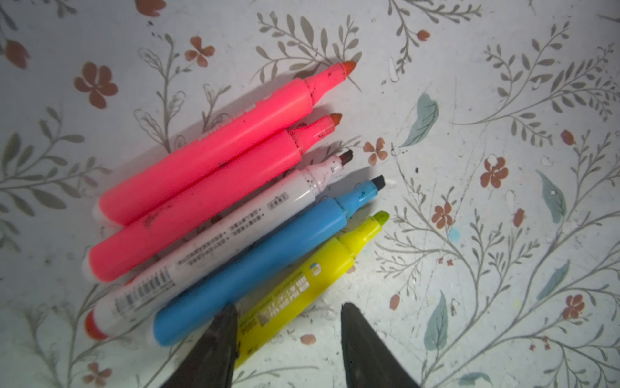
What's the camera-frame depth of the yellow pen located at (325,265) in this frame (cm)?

I'd estimate 9.6 centimeters.

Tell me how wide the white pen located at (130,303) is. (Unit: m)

Somewhere near 0.015 meters.

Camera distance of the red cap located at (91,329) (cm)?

8.7 centimeters, roughly.

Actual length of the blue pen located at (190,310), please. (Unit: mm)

Roughly 121 millimeters at its longest.

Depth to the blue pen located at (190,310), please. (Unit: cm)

Looks like 9.2 centimeters.

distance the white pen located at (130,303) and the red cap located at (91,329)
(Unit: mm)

About 18 millimeters apart.

